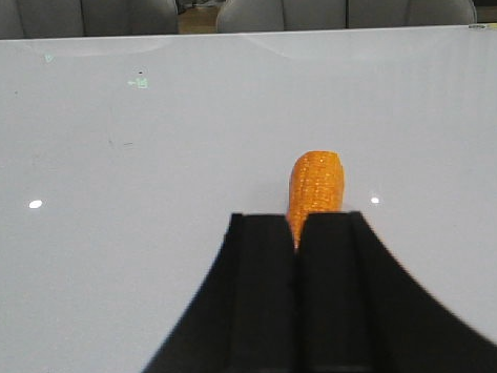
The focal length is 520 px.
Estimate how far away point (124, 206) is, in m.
0.450
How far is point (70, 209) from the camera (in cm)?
45.1
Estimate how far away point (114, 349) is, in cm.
31.8
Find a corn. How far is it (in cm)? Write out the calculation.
Position in the image: (315, 185)
Endpoints: (289, 197), (342, 202)
Apparent size = √((342 − 289)² + (202 − 197)²) = 53 px
True size ≈ 4.0 cm
Distance = focal length × true size / apparent size = 520 × 4.0 / 53 = 39.2 cm
